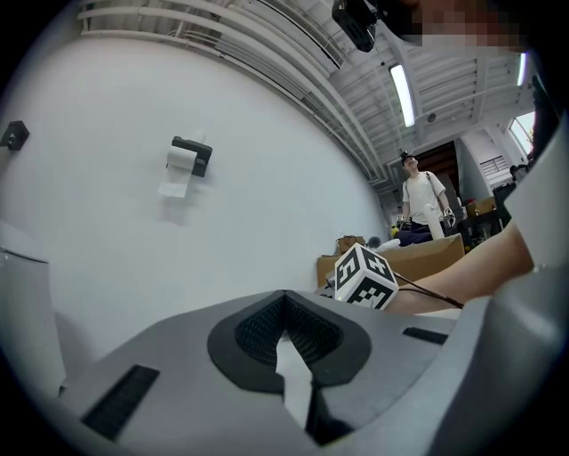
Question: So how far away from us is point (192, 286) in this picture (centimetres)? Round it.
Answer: 40 cm

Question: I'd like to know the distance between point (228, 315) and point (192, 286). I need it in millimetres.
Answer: 474 mm

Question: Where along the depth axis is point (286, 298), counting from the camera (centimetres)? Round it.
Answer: 10 cm

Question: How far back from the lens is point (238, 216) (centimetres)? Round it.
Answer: 58 cm

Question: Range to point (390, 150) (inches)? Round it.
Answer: 80 in

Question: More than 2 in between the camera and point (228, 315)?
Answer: yes

